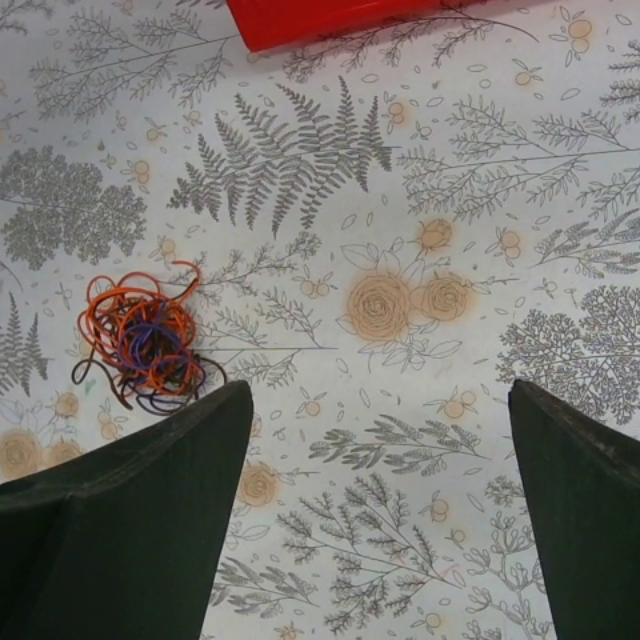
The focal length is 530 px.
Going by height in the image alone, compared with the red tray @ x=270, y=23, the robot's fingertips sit lower.
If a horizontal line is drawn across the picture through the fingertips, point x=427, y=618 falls below it.
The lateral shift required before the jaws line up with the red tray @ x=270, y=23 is 6.7 centimeters to the left.
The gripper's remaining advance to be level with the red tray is 25.2 centimeters.
